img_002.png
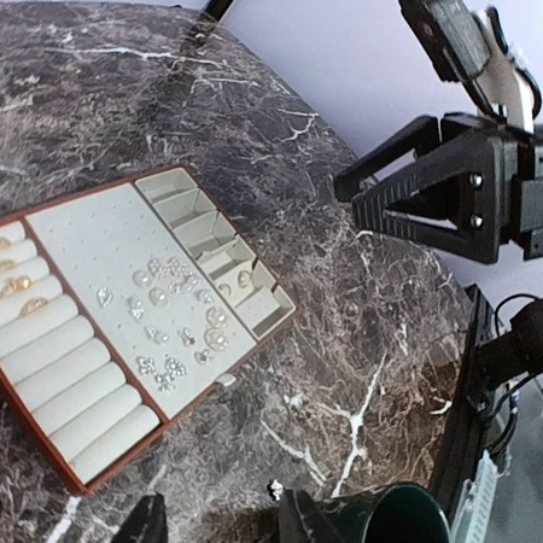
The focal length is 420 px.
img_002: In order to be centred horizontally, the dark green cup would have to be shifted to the left.
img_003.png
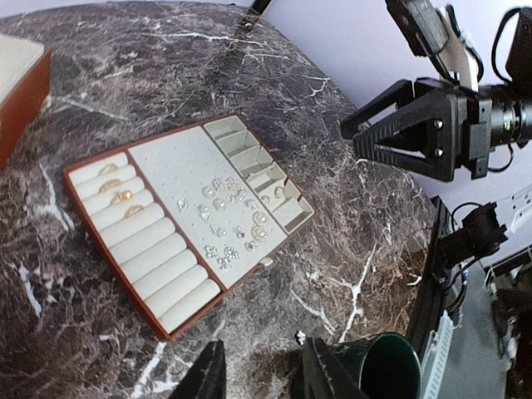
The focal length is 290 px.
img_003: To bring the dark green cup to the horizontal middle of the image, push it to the left.
